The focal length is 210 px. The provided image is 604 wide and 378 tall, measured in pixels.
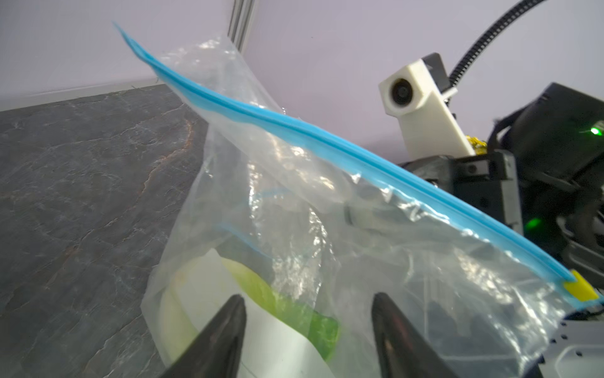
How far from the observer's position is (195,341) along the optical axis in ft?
0.22

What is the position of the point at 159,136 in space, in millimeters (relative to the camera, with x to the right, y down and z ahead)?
(-254, -81, 369)

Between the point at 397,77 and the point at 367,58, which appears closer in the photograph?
the point at 397,77

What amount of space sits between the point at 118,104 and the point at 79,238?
238mm

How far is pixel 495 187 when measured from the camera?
12.3cm

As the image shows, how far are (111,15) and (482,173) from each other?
548 mm

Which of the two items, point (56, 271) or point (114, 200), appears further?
point (114, 200)

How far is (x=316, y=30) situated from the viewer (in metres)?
0.52

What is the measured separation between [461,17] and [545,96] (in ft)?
1.30

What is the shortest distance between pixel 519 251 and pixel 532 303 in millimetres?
23

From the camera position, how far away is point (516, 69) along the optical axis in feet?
1.39

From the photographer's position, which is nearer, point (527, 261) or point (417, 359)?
point (417, 359)

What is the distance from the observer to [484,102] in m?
0.46

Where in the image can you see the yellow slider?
[581, 290]

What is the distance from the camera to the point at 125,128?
0.35m

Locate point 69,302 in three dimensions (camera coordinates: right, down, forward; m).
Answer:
(-0.233, 0.107, 0.208)

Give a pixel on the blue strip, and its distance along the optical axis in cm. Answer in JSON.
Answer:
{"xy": [326, 134], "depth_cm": 9.4}

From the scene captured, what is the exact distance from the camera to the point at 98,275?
23.0 cm

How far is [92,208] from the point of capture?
26.3 cm
